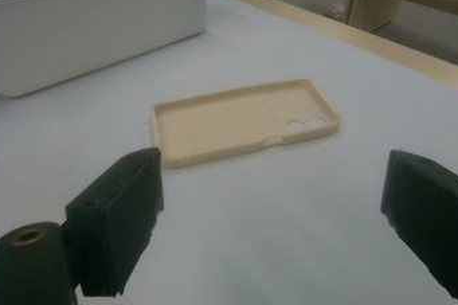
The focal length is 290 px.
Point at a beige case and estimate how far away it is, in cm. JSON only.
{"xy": [219, 125], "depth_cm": 27.4}
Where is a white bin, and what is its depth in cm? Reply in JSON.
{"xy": [47, 31], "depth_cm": 28.8}
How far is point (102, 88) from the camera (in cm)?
32.1
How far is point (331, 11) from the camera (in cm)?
212.8
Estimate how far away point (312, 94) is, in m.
0.30
